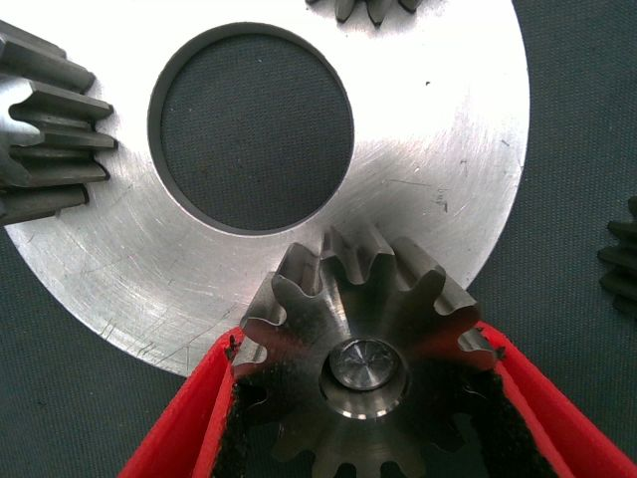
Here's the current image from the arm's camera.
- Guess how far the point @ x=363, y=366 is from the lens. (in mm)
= 74
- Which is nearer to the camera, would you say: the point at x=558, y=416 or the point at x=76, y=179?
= point at x=558, y=416
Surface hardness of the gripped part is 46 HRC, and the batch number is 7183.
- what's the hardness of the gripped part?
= 46 HRC
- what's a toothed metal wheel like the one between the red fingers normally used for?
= It meshes with other toothed parts to pass on rotation and torque.
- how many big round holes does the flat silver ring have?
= It has one big round hole.
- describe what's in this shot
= A gripper with red and black fingers is holding a metal gear over a flat silver ring on dark fabric, with other toothed parts partly in view at the edges.
